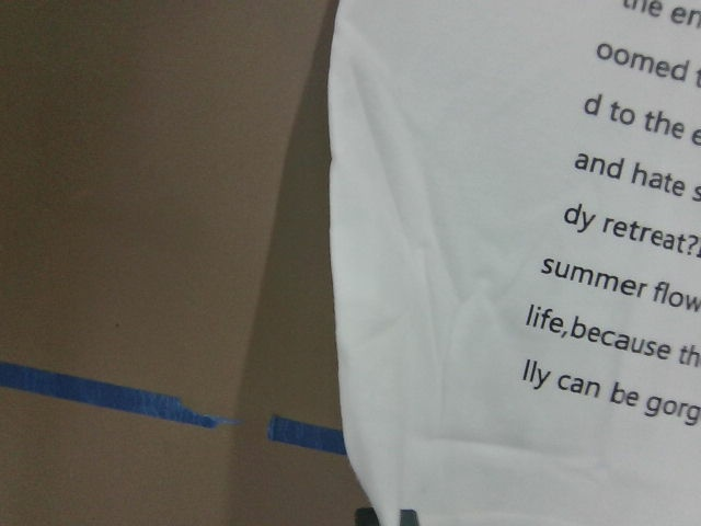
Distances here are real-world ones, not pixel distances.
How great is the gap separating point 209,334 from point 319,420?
57 millimetres

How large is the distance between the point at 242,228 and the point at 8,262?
9.4 cm

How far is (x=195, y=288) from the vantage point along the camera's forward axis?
20.7 cm

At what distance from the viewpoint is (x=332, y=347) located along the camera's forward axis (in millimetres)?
211

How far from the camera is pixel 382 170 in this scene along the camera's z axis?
0.671 feet

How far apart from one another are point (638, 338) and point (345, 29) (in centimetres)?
17.6

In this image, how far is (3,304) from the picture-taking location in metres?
0.203

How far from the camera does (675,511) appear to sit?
220 millimetres

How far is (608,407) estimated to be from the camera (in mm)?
216

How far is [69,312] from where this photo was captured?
0.672ft

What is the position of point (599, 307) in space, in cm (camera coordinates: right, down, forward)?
(10.4, 1.7, 21.4)

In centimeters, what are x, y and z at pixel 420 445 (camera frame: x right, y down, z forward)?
(2.7, 7.0, 19.9)

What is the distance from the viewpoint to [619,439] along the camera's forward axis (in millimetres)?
217

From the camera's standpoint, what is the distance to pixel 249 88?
0.668ft

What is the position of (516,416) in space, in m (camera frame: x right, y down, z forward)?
(0.069, 0.063, 0.214)

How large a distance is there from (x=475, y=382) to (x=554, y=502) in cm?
6.3

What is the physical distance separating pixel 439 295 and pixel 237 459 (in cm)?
10.8

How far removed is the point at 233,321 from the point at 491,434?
0.384 ft
